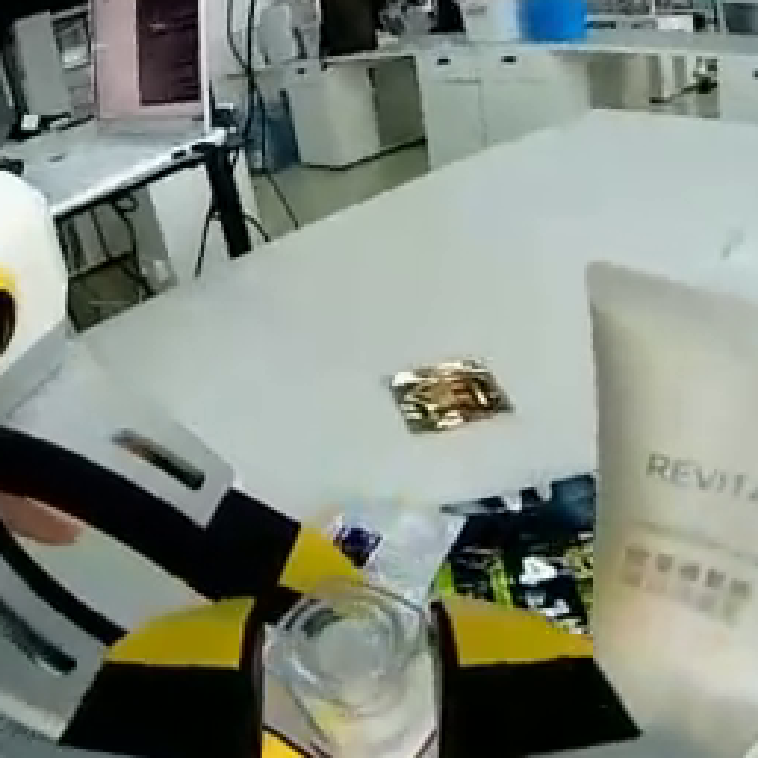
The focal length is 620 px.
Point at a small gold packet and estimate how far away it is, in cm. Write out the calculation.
Location: (452, 399)
Edges: (398, 409), (494, 380)
Apparent span = sqrt((494 - 398)^2 + (409 - 380)^2) = 100 px
Actual span ≈ 6.4 cm
Distance = focal length * actual span / apparent span = 620 * 6.4 / 100 = 39.7 cm
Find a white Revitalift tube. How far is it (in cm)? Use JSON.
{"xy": [756, 508], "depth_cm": 7.0}
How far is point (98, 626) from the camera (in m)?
0.121
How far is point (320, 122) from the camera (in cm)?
366.4
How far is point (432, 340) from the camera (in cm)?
44.1
